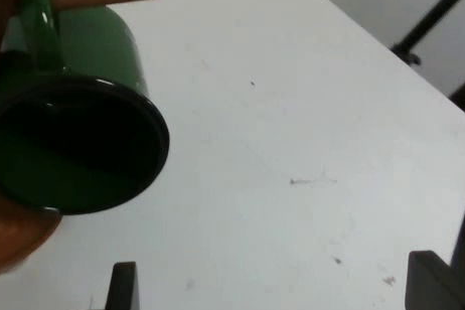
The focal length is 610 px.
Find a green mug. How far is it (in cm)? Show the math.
Position in the image: (72, 139)
Opposite edges: (53, 209), (111, 10)
Apparent span = sqrt((111 - 53)^2 + (209 - 10)^2) = 207 px
Actual span ≈ 10.4 cm
Depth = focal length * actual span / apparent span = 610 * 10.4 / 207 = 30.6 cm
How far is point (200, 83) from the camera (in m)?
0.514
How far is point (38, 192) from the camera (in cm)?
31.1
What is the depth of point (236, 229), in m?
0.443
